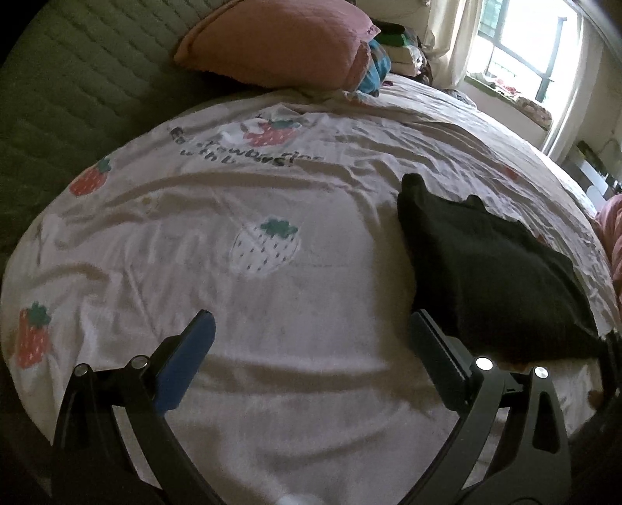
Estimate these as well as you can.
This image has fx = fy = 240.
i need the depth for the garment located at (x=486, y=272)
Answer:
Around 21.8 centimetres.
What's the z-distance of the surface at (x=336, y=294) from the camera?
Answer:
19.7 centimetres, roughly.
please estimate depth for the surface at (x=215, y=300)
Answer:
Maybe 17.6 centimetres.
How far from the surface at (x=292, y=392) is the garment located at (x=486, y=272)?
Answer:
They're about 23.6 centimetres apart.
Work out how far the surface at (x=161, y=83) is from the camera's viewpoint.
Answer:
It's about 35.3 centimetres away.
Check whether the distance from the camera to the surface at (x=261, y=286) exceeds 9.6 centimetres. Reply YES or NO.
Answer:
YES
